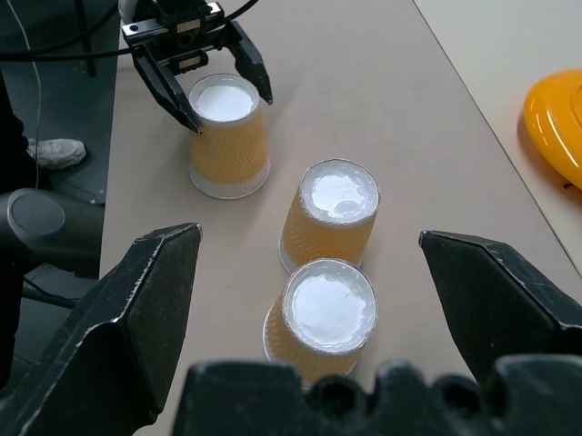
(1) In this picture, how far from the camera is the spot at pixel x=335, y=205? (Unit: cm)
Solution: I'd estimate 23.0 cm.
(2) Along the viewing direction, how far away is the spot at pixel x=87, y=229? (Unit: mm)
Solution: Close to 466 mm.
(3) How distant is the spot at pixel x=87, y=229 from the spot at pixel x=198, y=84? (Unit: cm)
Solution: Close to 29.9 cm.
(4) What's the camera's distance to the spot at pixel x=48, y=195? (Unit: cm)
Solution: Around 45.2 cm.
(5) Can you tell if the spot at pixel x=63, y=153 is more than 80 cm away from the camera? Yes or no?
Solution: yes
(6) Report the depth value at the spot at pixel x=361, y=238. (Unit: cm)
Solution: 24.6 cm.
